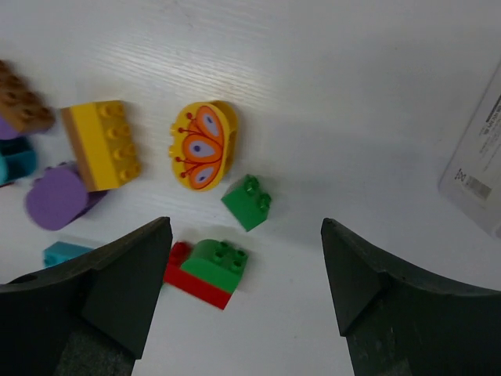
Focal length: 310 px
Q1. Were the photo printed and hung upside down on a wall, which of the purple brick @ (58, 199) or the green lego @ (214, 262) would be seen nearer the floor?
A1. the purple brick

Q2. If the image were cropped to keep only x < width / 2, would the purple brick @ (58, 199) be cut out?
A2. no

Q3. After a 180-degree roll of the camera about its lens axis, is the purple brick @ (58, 199) pictured to the right or left of the green lego @ (214, 262)?
A3. right

